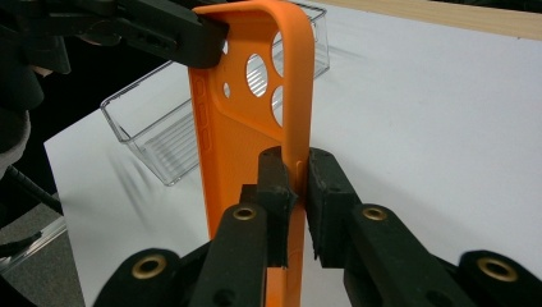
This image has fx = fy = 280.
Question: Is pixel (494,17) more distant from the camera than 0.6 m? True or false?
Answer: false

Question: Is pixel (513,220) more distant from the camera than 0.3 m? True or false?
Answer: false

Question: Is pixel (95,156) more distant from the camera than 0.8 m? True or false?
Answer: false

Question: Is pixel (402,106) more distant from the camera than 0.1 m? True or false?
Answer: true

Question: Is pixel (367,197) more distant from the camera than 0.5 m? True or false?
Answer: false

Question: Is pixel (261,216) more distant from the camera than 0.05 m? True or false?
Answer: true

